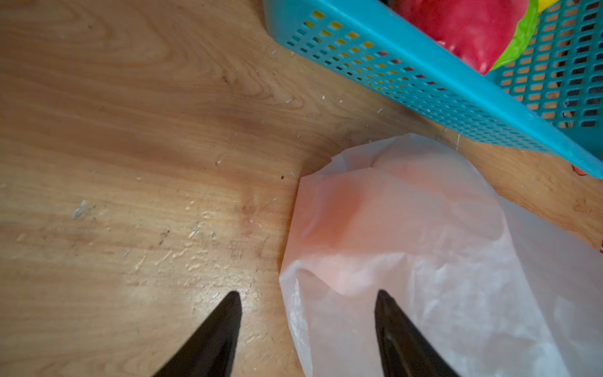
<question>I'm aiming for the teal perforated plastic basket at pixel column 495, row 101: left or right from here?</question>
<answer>right</answer>
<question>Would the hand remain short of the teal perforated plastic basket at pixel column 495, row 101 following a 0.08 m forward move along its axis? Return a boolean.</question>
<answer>false</answer>
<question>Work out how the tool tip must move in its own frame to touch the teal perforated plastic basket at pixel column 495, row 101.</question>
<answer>right 0.104 m, up 0.072 m, forward 0.058 m</answer>
